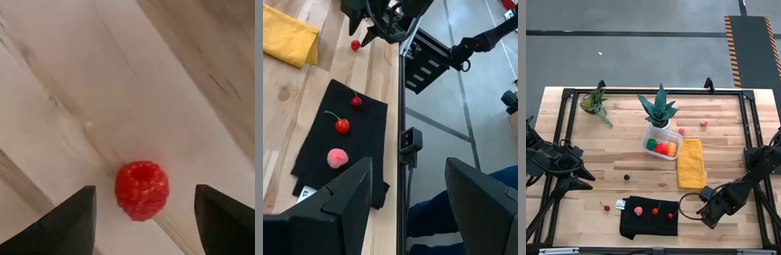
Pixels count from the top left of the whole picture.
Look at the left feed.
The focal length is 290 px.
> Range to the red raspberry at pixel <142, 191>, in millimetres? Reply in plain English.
The range from the camera to the red raspberry at pixel <142, 191> is 117mm.
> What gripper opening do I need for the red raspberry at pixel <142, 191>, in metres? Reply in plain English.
The red raspberry at pixel <142, 191> has a width of 0.024m.
